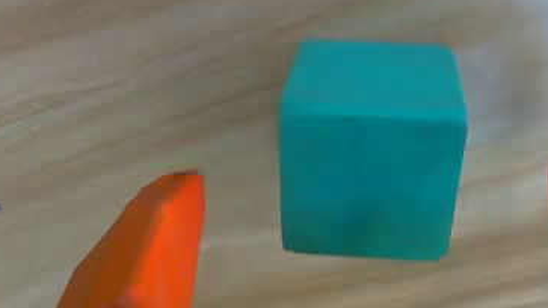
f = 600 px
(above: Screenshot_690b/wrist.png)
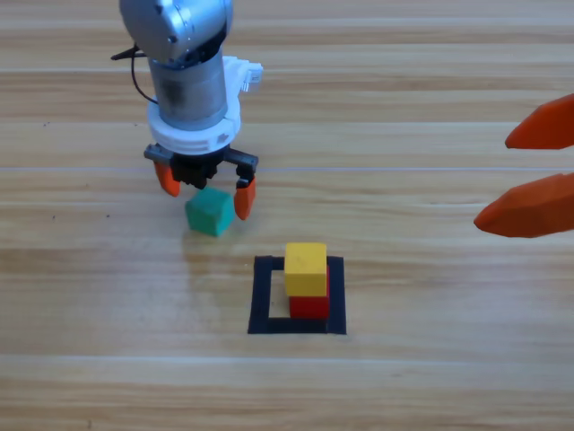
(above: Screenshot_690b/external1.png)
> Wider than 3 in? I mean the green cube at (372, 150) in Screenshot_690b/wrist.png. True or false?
False
